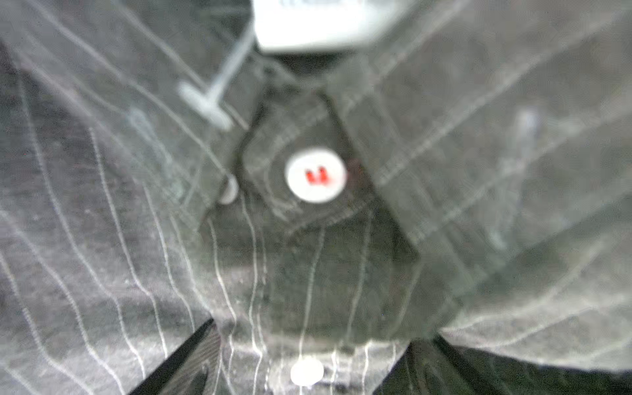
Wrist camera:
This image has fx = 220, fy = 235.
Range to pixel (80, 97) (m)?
0.062
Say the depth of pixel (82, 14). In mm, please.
56
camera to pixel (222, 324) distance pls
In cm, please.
8.8
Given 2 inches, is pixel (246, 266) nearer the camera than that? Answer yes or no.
No.
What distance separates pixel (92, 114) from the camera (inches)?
2.5
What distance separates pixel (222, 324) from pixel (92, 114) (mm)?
78
